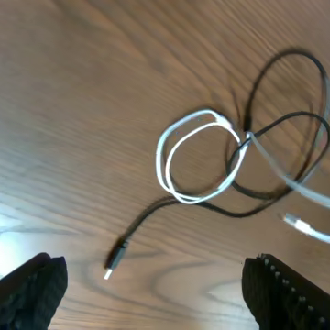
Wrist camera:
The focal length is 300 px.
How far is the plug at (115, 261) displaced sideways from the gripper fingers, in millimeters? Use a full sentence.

Measured sideways from the fingers, the position of the plug at (115, 261) is 45 mm left.

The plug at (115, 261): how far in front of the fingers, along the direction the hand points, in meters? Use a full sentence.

Measured along the approach axis, the fingertips are short of the plug at (115, 261) by 0.180 m.

